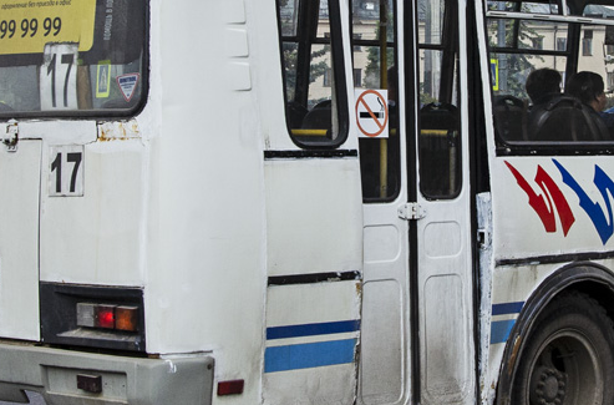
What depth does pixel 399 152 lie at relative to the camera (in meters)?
6.56

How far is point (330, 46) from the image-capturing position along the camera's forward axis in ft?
20.7

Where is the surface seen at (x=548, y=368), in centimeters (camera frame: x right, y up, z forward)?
(124, -85, 735)

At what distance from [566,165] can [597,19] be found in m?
0.86

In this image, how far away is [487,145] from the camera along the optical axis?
272 inches

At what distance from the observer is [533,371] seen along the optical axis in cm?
725

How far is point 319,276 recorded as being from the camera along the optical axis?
6129mm

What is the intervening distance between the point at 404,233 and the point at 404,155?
1.19 feet

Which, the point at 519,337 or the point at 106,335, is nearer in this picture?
the point at 106,335

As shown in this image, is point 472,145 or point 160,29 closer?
point 160,29

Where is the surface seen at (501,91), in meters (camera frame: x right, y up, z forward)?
(0.96, 0.55, 7.06)

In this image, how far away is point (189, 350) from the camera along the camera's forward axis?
5.71m

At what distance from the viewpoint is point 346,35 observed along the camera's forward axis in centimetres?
637

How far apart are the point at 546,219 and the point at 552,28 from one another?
40.2 inches

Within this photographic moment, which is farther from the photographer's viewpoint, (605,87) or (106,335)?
(605,87)

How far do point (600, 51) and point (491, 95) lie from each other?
90 centimetres

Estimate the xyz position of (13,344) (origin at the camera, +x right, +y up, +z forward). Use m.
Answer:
(-1.23, -0.59, 6.20)

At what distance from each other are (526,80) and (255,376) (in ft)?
7.40

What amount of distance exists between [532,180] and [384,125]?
99cm

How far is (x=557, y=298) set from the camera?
7.24 metres

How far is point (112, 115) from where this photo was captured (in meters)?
5.91
